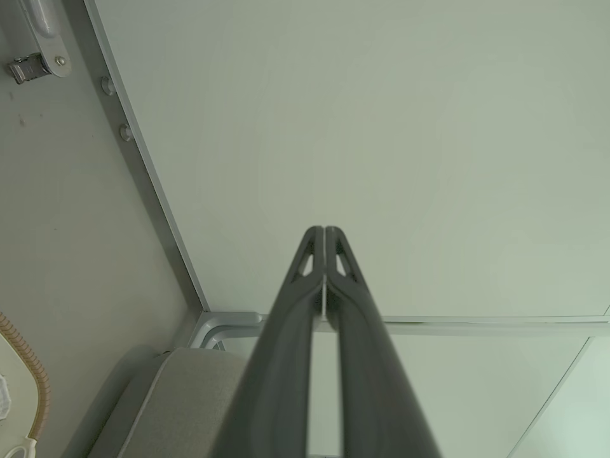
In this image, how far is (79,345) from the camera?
1.920ft

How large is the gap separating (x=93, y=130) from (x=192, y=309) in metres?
0.60

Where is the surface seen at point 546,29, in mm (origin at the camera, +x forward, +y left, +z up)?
(438, -371, 306)

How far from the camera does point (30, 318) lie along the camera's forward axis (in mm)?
494

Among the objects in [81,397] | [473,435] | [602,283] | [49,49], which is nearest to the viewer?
[49,49]

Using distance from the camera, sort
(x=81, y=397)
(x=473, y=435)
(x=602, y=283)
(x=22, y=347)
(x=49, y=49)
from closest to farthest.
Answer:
(x=22, y=347), (x=49, y=49), (x=81, y=397), (x=602, y=283), (x=473, y=435)

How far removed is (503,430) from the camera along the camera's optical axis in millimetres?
1084

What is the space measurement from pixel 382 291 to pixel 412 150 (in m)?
0.39

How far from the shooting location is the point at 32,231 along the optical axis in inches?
19.61

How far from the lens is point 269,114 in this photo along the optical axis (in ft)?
1.93

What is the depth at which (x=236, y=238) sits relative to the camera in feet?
2.52

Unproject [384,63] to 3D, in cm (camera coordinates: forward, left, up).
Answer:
(51.1, -13.6, 28.2)

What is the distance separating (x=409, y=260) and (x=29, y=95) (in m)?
0.80

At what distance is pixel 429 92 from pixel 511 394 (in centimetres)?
98.4

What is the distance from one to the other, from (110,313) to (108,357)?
8.8 centimetres

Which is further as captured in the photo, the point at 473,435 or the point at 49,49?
the point at 473,435

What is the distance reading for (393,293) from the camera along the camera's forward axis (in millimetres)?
814

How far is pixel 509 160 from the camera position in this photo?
56.3 centimetres

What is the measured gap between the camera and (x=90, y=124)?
61.1cm

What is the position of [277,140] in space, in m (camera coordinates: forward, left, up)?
(0.617, 0.054, 0.178)

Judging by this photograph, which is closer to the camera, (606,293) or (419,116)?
(419,116)

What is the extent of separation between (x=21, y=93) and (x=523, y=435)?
1.68m
